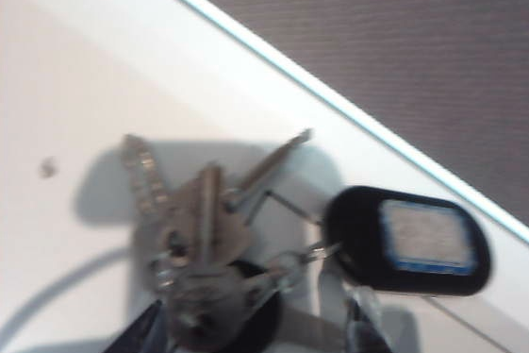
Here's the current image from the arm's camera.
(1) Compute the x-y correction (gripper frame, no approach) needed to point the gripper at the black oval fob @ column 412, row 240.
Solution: It's 47 mm to the right and 27 mm down in the gripper's frame.
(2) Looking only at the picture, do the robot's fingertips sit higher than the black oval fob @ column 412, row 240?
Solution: No.
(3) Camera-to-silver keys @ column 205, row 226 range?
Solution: 136 mm.
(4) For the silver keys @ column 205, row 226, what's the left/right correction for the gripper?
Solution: Maybe 22 mm to the left.
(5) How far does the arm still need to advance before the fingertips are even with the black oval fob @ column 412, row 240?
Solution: Still 49 mm.
